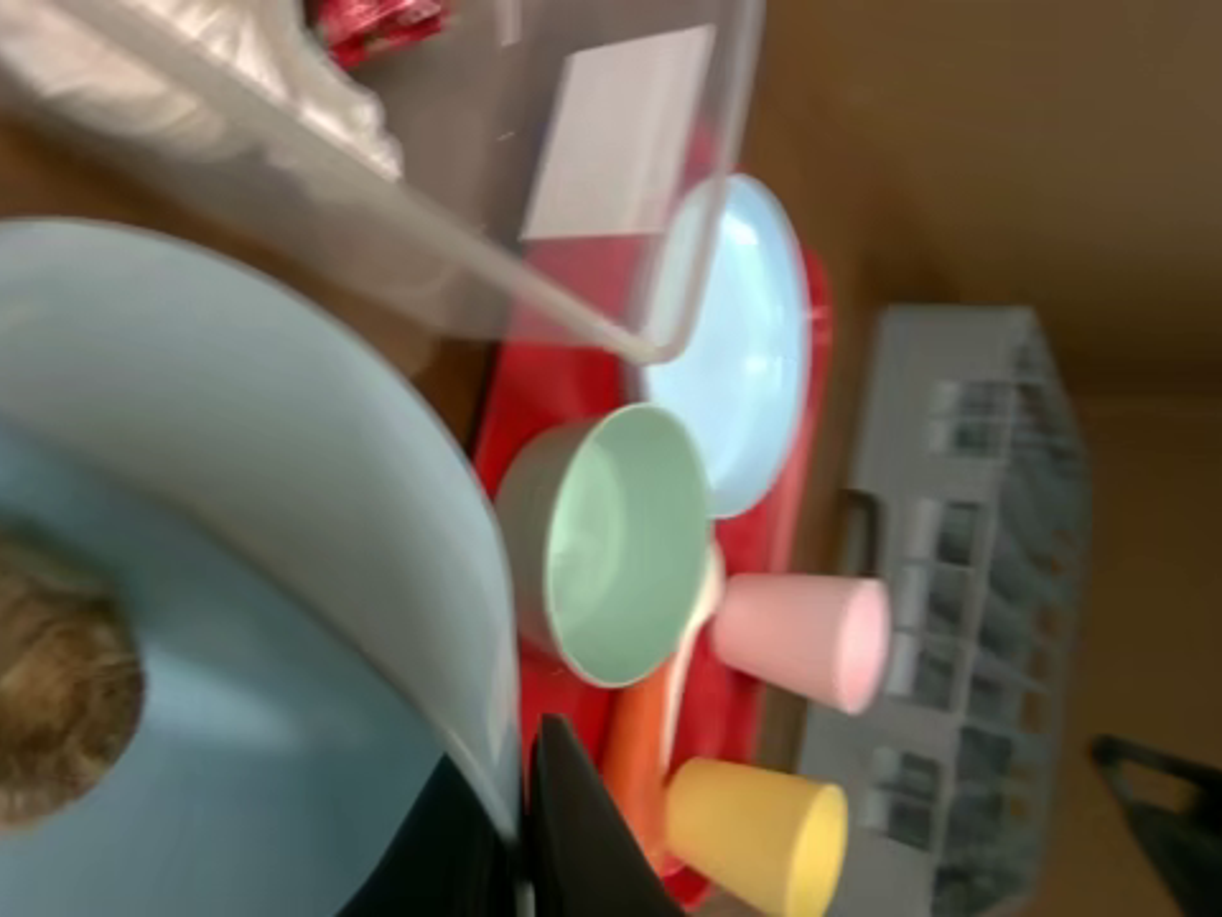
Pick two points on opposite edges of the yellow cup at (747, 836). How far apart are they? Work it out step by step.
Physical span ≈ 9.7 cm
Edges: (669, 821), (844, 856)
Span in the image = √((844 − 669)² + (856 − 821)²) = 178 px
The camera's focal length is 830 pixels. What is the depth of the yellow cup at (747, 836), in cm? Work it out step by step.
Distance = focal length × physical span / span in the image = 830 × 9.7 / 178 = 45.2 cm
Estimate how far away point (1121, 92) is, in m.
0.56
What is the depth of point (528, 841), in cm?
7.2
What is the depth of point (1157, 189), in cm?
64.0
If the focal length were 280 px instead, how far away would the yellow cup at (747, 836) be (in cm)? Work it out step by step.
Distance = focal length × physical span / span in the image = 280 × 9.7 / 178 = 15.3 cm
